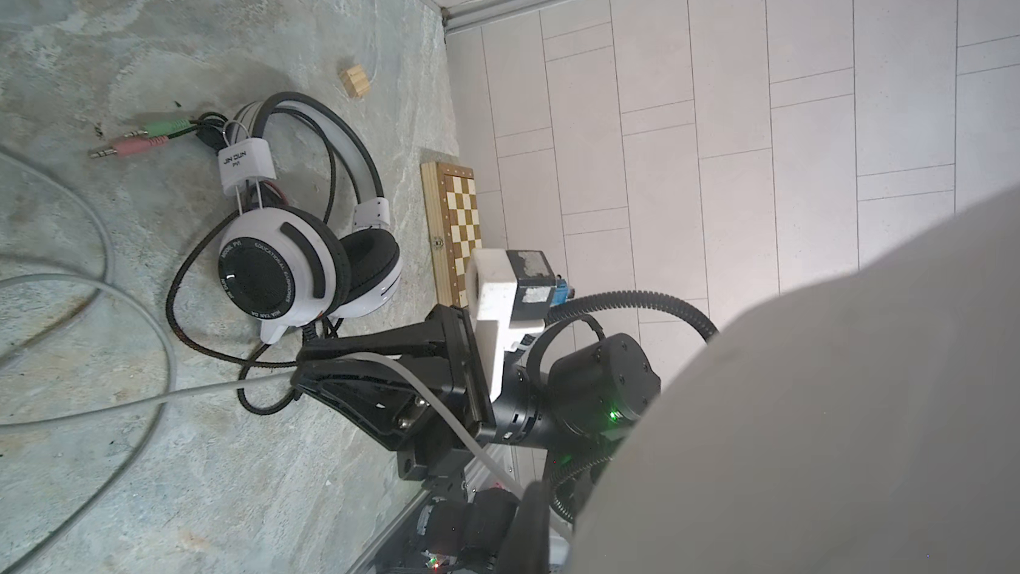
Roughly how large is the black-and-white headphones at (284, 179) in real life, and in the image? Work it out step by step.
Real size ≈ 18.6 cm
Edge pixels: (261, 102), (326, 315)
Size in the image = √((326 - 261)² + (315 - 102)²) = 223 px
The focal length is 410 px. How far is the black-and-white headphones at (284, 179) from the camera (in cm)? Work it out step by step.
Depth = focal length × real size / size in the image = 410 × 18.6 / 223 = 34.2 cm
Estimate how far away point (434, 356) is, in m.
0.26
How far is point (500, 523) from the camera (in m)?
0.52
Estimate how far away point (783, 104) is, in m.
0.68
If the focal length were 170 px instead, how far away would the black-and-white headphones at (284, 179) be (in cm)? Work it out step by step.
Depth = focal length × real size / size in the image = 170 × 18.6 / 223 = 14.2 cm
